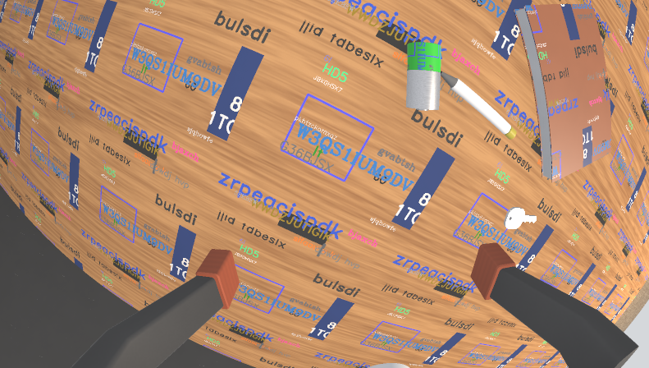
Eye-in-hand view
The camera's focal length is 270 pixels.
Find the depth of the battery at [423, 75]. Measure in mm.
172 millimeters
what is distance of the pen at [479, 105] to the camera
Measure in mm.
190 millimeters
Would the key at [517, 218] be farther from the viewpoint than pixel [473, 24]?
yes
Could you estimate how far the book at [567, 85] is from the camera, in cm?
17 centimeters
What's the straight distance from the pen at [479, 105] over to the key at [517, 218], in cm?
13 centimeters
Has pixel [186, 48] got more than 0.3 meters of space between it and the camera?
no
